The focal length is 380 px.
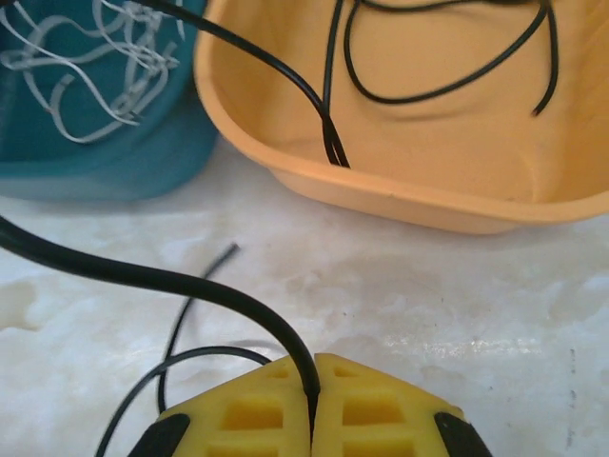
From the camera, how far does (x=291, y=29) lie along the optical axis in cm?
19.9

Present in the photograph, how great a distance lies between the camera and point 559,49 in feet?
0.60

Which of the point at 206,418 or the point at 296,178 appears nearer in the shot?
the point at 206,418

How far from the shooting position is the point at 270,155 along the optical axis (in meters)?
0.12

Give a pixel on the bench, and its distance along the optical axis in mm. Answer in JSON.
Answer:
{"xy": [428, 287], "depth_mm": 170}

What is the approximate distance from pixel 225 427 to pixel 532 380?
14.6 centimetres

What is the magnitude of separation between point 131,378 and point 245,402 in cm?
13.0

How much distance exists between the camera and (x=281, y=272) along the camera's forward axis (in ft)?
0.59

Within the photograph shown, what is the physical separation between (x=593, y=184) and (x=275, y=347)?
0.467ft

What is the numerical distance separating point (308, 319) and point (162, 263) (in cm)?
7.9

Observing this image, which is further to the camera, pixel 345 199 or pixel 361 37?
pixel 361 37

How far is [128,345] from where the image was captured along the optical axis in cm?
17.9

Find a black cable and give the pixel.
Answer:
(182,282)

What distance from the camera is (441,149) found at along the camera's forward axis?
181 mm

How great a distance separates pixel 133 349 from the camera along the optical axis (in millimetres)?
178

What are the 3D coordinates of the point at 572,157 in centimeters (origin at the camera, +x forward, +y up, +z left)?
(16.5, 3.3, -11.9)

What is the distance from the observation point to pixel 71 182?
147 millimetres

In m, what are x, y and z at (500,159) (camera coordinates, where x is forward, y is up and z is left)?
(0.177, 0.035, -0.093)

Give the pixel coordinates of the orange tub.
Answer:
(457, 190)

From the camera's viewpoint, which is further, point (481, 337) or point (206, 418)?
point (481, 337)
